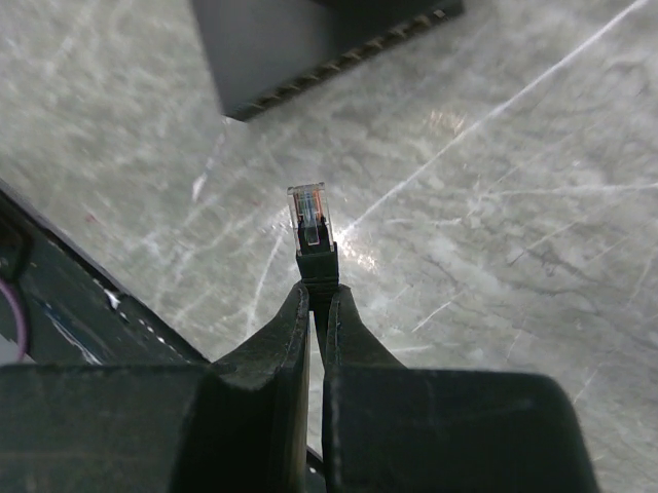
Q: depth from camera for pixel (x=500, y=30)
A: It's about 22.4cm away.
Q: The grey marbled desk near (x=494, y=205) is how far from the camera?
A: It's roughly 23.3cm from the lens.
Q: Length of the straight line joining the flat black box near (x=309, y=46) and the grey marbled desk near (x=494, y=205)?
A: About 14.5cm, straight-line.
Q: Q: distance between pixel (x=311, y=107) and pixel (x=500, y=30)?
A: 12.1cm or so.
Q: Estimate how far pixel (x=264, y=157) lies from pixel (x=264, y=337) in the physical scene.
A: approx 21.2cm
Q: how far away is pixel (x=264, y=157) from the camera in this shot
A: Maybe 28.6cm.
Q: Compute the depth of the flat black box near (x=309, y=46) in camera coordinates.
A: About 24.4cm from the camera.
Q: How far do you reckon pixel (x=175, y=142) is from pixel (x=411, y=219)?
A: Roughly 19.4cm.
